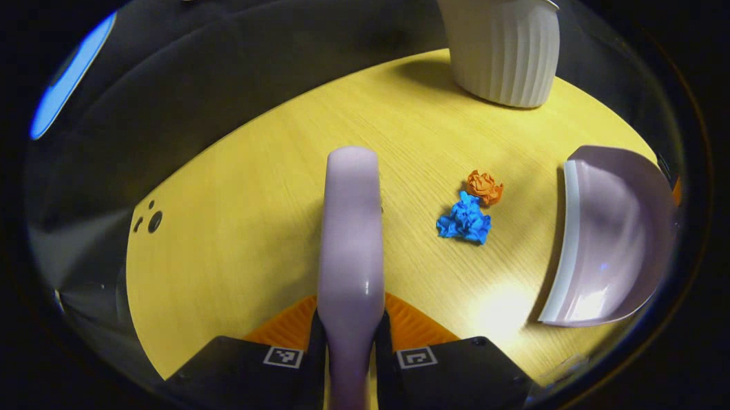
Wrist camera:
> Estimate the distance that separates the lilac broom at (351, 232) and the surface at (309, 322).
0.061 metres
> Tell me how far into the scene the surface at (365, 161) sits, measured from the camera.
0.143 metres
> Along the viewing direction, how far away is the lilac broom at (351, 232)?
0.119 metres
